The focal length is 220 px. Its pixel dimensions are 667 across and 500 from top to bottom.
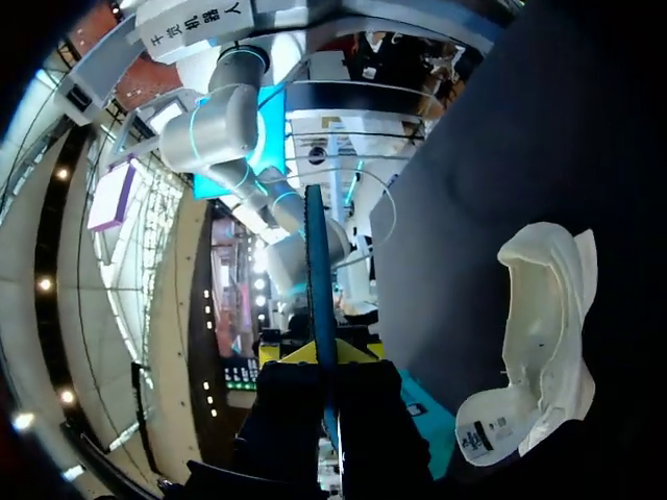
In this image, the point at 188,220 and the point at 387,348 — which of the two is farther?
the point at 188,220

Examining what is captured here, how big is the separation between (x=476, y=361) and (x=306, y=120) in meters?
3.101

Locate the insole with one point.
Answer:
(318,282)

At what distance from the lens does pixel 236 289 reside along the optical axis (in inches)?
237.09

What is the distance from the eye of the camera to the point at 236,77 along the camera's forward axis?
0.286 metres

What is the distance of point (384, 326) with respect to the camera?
888 millimetres

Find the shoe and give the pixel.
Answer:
[532,333]

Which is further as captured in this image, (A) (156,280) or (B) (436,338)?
(A) (156,280)

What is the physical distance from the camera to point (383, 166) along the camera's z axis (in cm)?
273.9

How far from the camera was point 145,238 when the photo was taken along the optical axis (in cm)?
403.0

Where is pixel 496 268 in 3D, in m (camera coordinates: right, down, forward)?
(0.253, 0.020, 0.269)

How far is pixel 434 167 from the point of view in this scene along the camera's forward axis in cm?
42.9

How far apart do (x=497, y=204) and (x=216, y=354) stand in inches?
282.99

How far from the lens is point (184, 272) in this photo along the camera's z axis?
5.062 meters

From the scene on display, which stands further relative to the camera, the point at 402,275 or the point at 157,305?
the point at 157,305

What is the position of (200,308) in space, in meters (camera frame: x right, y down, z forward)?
(-3.738, 1.536, 5.379)

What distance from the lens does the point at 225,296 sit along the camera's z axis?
19.527ft

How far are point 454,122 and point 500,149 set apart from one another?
13.7 cm

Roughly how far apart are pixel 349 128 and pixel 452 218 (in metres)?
1.965
